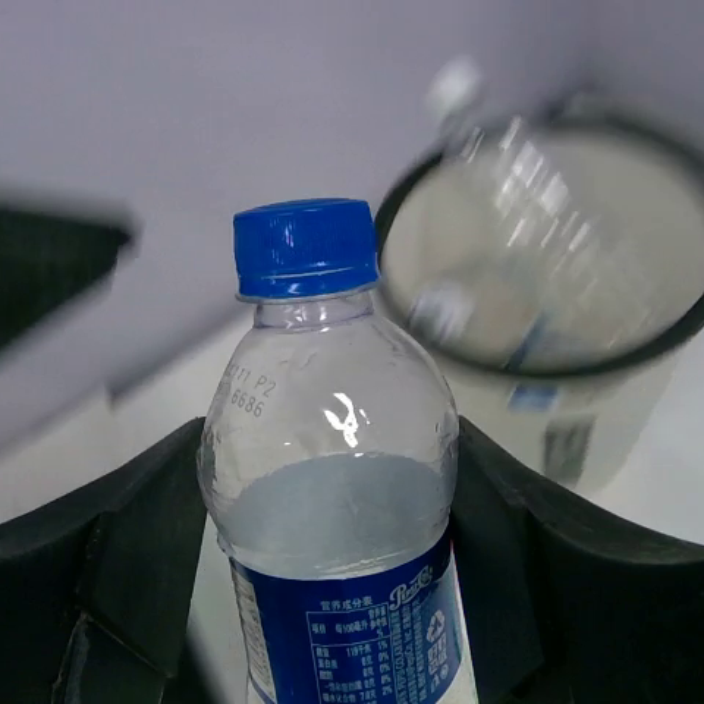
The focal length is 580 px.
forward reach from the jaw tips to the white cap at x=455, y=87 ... 10.3 inches
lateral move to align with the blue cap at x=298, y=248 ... Left 0.2 inches
